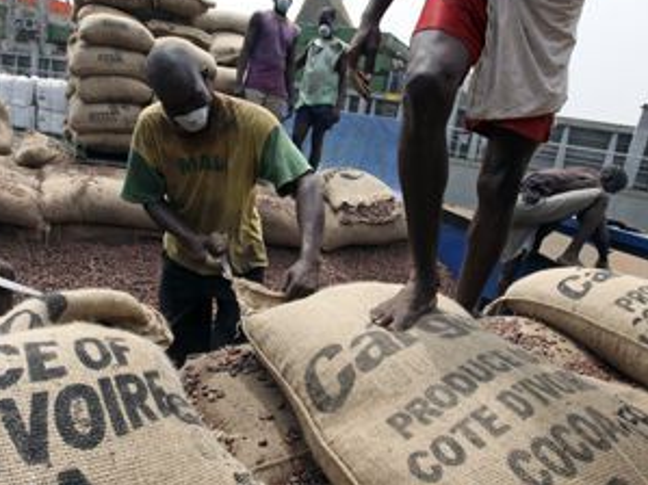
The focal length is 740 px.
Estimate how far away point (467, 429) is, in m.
1.337
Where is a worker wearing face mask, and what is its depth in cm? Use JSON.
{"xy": [215, 198], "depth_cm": 240.4}
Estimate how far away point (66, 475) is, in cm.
105.7
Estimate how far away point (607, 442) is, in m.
1.321
